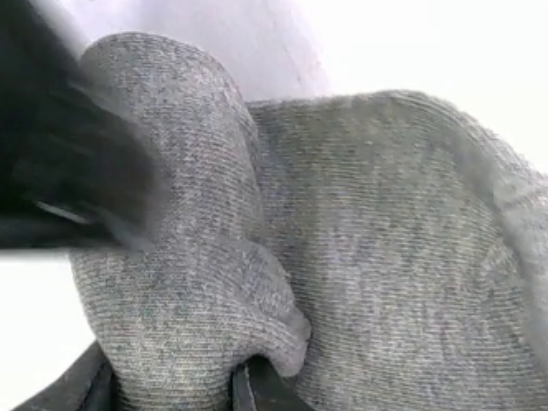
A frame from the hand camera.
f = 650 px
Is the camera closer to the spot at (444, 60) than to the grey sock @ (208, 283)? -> no
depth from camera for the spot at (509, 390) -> Around 0.119 m.
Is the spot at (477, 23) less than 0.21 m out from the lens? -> yes
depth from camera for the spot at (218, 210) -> Somewhere near 0.116 m.
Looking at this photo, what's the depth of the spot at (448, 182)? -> I'd say 0.125 m.
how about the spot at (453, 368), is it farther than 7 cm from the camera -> yes
